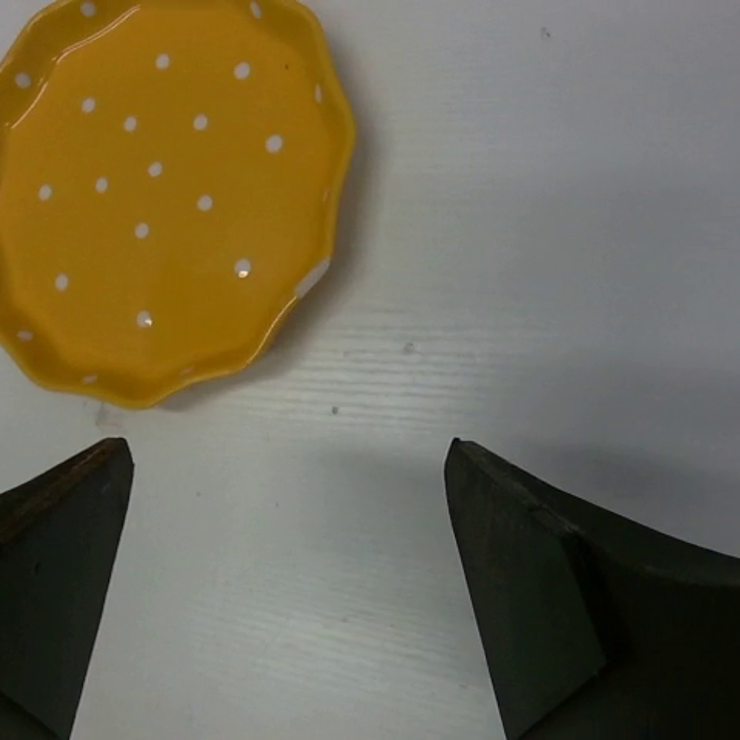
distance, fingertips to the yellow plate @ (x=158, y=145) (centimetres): 17.7
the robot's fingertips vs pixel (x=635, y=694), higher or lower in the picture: higher
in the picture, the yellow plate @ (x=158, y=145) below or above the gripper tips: above
